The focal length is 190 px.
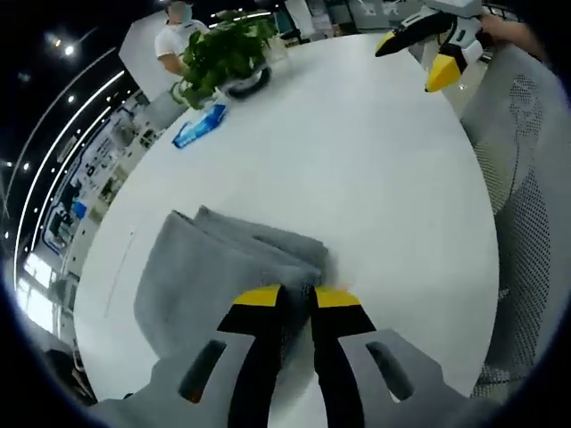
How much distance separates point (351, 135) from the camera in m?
0.231

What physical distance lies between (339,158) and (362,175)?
0.131ft

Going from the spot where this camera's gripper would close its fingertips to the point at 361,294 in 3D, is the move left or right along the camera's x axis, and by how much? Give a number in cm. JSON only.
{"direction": "right", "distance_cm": 5.5}

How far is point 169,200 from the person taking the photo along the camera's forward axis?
31.4 centimetres

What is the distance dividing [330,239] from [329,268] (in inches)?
1.06

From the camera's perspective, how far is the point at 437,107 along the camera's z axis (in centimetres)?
20.9

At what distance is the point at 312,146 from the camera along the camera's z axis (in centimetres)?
24.5

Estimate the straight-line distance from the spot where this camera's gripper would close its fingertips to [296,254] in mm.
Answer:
28

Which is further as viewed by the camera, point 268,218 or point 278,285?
point 268,218

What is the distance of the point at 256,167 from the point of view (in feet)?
0.857

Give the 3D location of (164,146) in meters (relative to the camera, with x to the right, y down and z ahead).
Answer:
(-0.506, -0.243, 0.596)

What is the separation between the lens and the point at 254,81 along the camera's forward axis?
48.6 cm

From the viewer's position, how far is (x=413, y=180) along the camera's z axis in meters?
0.162

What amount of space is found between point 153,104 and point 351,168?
8.191ft

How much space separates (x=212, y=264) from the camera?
0.145 metres

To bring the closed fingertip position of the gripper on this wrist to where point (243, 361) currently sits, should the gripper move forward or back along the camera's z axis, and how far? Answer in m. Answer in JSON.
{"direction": "back", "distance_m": 0.078}

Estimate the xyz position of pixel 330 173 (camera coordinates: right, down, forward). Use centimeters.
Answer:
(4.2, -3.8, 20.5)

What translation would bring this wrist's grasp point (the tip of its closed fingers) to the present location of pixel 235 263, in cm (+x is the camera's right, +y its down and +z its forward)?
(-4.2, -0.7, 1.5)

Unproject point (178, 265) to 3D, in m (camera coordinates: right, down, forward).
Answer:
(-0.109, 0.055, 0.153)

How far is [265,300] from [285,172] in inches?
6.66

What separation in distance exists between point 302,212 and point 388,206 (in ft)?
0.274

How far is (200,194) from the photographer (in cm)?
27.6

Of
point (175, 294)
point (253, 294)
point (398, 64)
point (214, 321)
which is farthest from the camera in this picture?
point (398, 64)

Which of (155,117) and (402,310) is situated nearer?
(402,310)

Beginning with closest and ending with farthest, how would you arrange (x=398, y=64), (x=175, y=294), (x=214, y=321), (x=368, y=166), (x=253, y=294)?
(x=253, y=294), (x=214, y=321), (x=175, y=294), (x=368, y=166), (x=398, y=64)

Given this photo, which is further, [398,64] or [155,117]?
[155,117]

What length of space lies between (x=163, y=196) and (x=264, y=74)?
0.465 m
